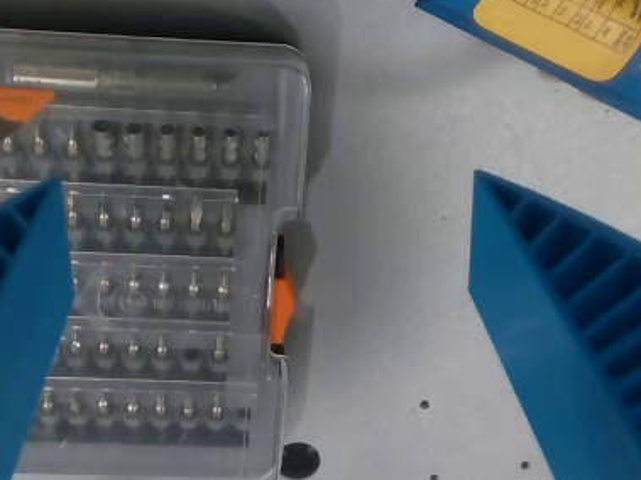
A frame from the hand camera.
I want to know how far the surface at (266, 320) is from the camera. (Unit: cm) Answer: 35.9cm
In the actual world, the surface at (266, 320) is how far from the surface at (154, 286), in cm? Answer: 4.1cm
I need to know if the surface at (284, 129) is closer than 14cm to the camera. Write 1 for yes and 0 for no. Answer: 0
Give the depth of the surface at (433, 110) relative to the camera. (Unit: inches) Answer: 13.5in
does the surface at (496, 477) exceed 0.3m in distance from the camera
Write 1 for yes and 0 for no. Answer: 1
